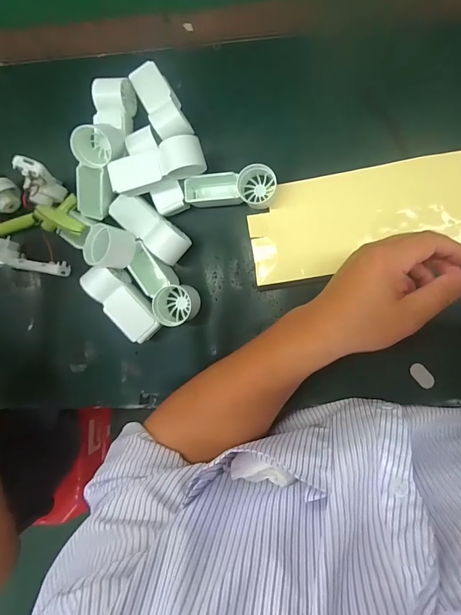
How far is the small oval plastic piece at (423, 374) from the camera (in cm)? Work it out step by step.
Endpoints: (411, 365), (432, 387)
Actual span ≈ 3.1 cm
Apparent span = √((432 − 411)² + (387 − 365)²) = 30 px
Focal length ≈ 360 px
Depth = focal length × actual span / apparent span = 360 × 3.1 / 30 = 37.2 cm
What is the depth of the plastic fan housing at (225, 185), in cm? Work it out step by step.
Endpoints: (183, 186), (277, 186)
Actual span ≈ 9.8 cm
Apparent span = 277 − 183 = 94 px
Depth = focal length × actual span / apparent span = 360 × 9.8 / 94 = 37.5 cm
